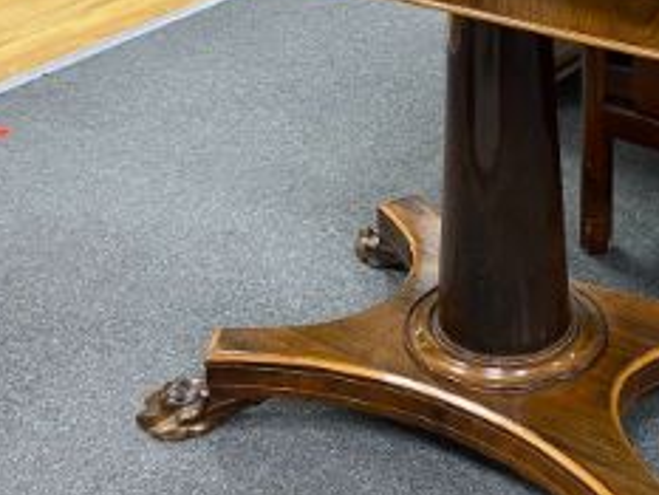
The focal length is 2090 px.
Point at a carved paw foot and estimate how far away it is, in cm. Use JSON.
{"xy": [185, 411], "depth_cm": 247.5}
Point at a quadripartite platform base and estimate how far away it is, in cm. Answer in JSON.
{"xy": [535, 403], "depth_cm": 234.5}
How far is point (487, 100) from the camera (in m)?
2.272
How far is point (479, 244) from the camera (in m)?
2.351
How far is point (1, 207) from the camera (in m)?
3.002
